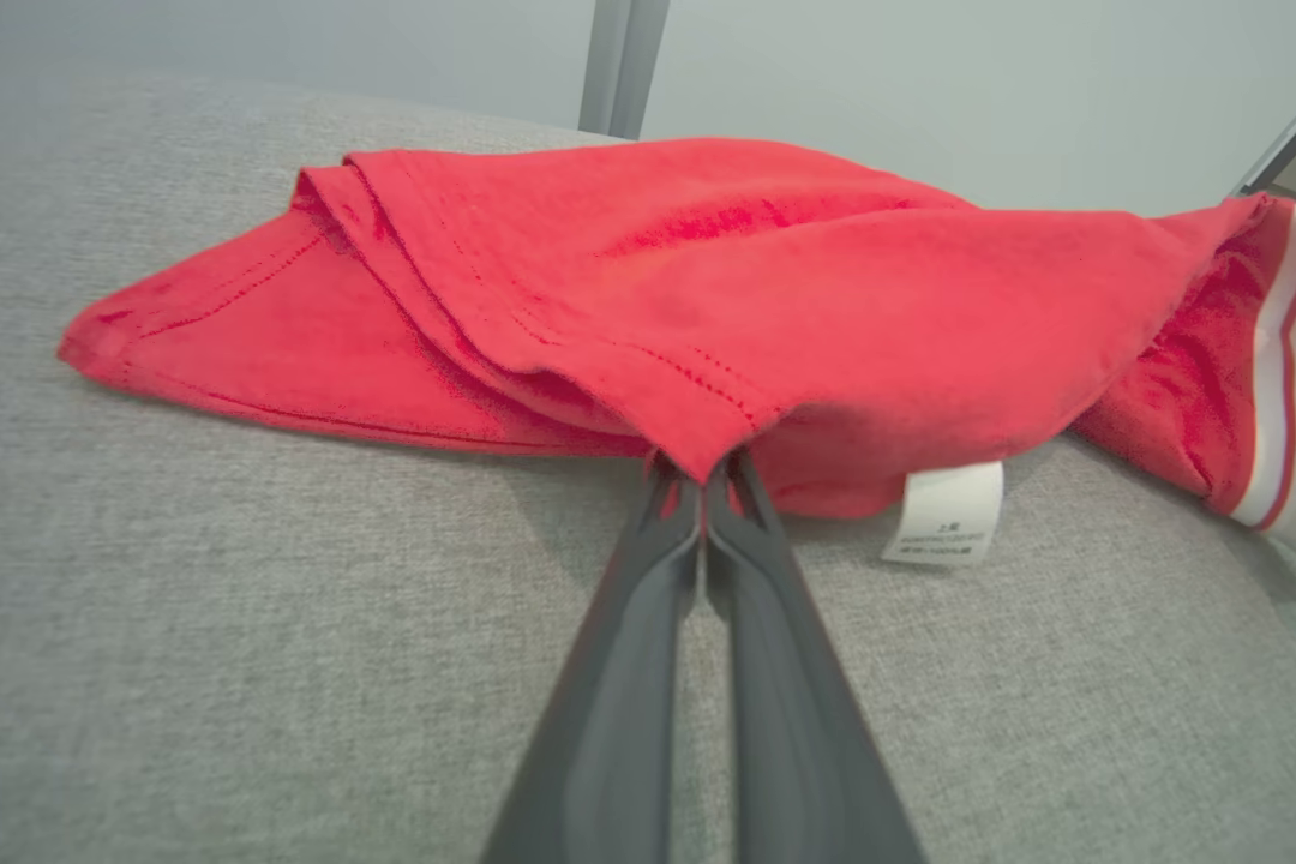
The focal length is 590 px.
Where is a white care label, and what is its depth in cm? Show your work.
Location: (948, 515)
Opposite edges: (900, 513), (1000, 513)
Size in the image = 1000 - 900 = 100 px
Actual size: about 2.4 cm
Distance from the camera = focal length * actual size / size in the image = 590 * 2.4 / 100 = 14.2 cm
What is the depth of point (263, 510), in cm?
11.4
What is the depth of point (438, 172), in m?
0.168
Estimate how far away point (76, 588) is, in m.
0.096
